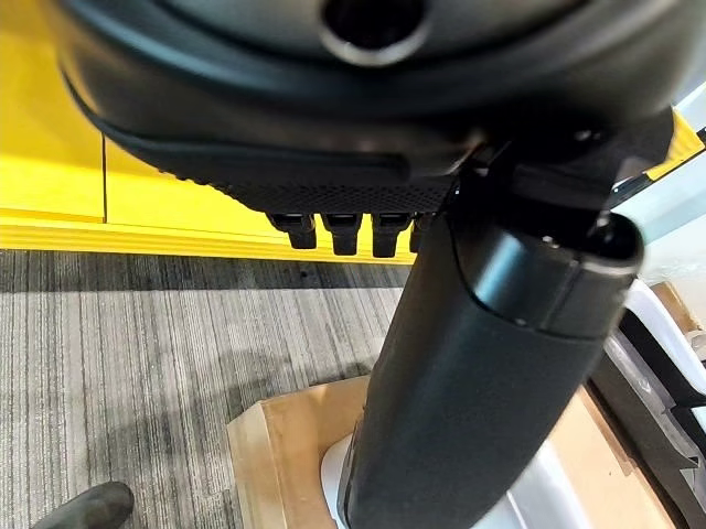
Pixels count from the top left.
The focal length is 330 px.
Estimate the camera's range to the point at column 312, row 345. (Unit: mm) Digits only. 705
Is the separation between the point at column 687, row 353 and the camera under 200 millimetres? No.
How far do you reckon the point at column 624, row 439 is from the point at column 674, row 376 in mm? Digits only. 123
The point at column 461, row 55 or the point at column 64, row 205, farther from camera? point at column 64, row 205
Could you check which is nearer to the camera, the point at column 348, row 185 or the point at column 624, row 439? point at column 348, row 185
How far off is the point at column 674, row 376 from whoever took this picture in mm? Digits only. 417
